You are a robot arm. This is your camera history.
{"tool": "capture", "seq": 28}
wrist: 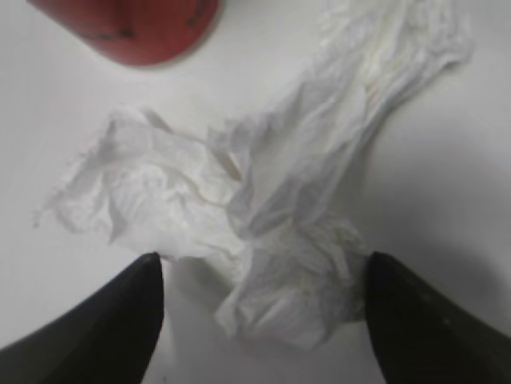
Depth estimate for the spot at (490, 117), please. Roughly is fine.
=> 119 millimeters.
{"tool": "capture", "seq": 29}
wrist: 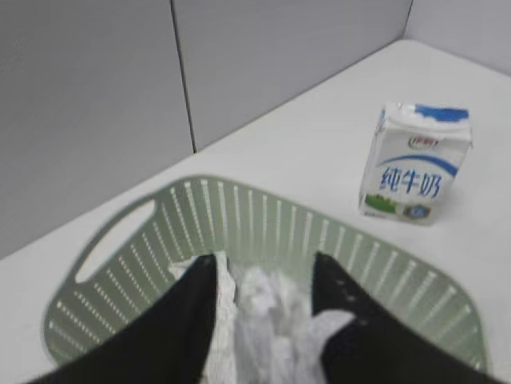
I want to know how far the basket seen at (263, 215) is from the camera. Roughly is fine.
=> 283 millimeters.
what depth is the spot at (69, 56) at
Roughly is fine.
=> 281 millimeters.
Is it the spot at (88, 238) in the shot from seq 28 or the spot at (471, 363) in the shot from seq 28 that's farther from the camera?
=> The spot at (88, 238) in the shot from seq 28.
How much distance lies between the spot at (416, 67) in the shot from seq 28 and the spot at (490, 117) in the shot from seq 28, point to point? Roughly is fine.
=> 27 millimeters.
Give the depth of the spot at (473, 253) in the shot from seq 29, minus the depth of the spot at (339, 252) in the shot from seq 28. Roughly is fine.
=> 222 millimeters.
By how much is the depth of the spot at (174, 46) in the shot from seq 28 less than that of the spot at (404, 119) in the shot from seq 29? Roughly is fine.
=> 171 millimeters.
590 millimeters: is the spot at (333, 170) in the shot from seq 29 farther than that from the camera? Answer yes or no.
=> No.
